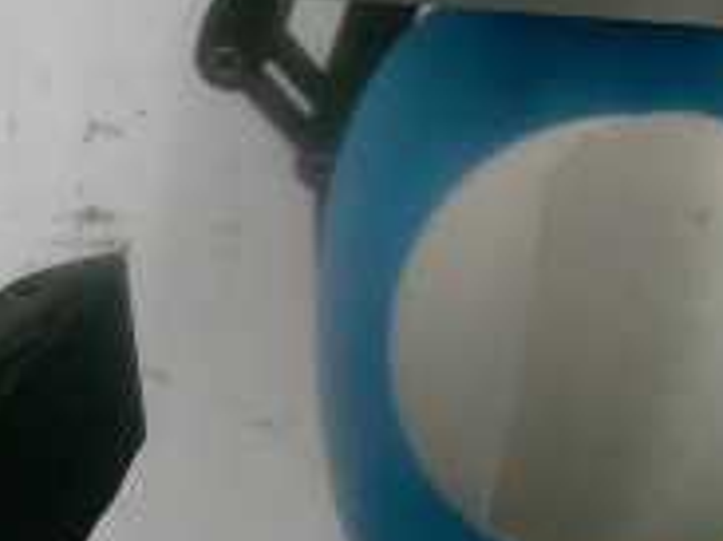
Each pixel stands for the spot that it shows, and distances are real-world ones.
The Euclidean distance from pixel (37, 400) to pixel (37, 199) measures 11.2 inches.
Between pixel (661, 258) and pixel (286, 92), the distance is 3.1 inches.
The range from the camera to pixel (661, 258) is 3.2 inches.
